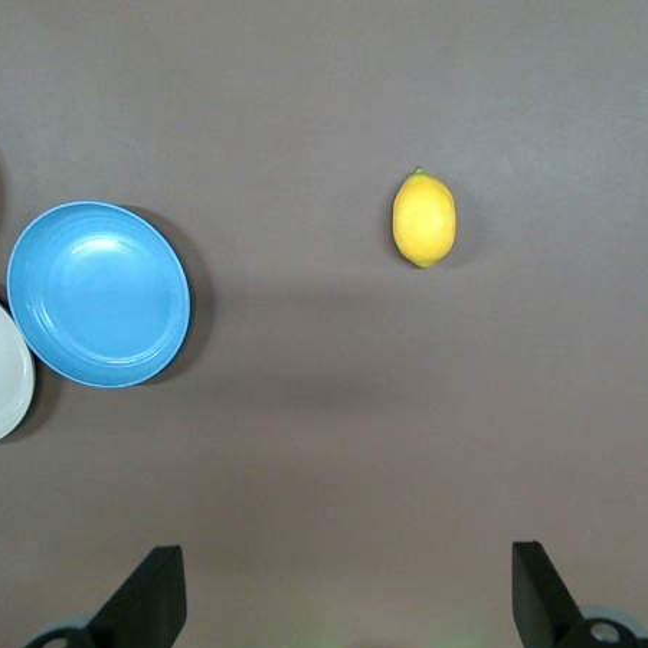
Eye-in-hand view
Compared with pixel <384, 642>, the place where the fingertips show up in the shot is higher.
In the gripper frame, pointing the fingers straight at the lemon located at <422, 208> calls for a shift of 48 millimetres to the right and 147 millimetres up.
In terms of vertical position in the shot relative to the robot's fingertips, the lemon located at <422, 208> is further up.
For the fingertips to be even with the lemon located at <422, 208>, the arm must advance 367 millimetres.
